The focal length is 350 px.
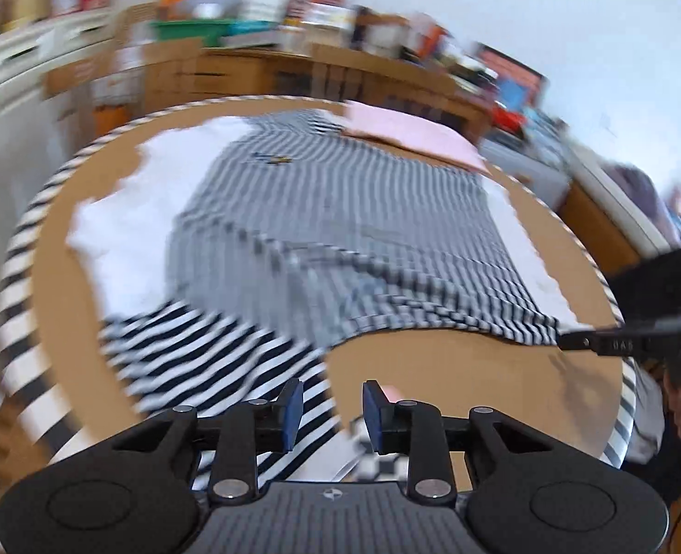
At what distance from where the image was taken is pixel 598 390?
0.321 m

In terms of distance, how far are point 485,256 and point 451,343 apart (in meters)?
0.179

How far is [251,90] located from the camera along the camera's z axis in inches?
39.20

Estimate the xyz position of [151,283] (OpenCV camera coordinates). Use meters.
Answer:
(-0.172, 0.003, 0.284)

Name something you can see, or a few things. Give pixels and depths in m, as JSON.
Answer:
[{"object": "striped sleeve", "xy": [219, 353], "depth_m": 0.251}]

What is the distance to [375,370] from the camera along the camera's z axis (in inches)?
11.14

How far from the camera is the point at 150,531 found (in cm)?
4.0

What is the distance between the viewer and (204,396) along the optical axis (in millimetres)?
222

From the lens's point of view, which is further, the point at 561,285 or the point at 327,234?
the point at 561,285

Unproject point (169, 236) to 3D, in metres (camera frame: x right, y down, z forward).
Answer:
(-0.179, -0.045, 0.334)

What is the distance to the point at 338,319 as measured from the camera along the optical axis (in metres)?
0.305

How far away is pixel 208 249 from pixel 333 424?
0.208m

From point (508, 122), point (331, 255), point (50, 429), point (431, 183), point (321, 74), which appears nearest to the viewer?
point (50, 429)

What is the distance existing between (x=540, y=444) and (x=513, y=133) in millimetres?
1498

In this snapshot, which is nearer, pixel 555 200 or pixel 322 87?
pixel 322 87

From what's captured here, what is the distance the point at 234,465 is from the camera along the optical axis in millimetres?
65

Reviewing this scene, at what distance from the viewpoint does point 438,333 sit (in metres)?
0.330

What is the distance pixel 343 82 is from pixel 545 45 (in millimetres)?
1138
